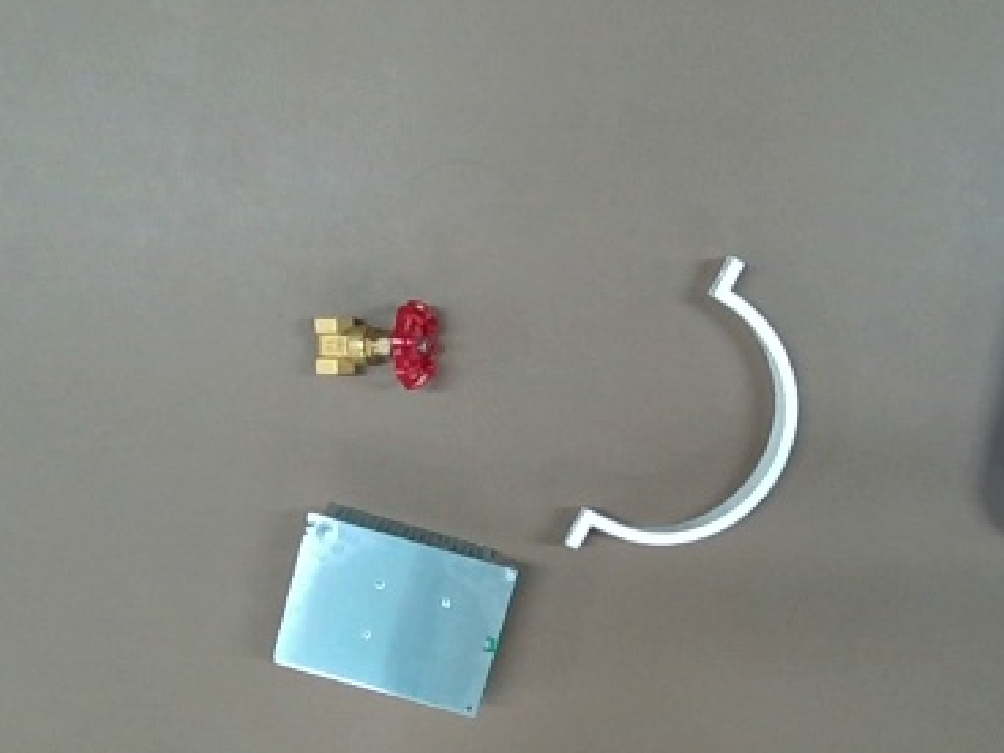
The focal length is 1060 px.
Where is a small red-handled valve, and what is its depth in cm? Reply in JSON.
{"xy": [353, 342], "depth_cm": 62.8}
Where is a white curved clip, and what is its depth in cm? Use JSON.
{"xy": [784, 429], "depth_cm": 63.4}
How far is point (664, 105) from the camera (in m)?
0.62
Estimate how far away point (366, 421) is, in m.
0.66
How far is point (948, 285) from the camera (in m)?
0.64
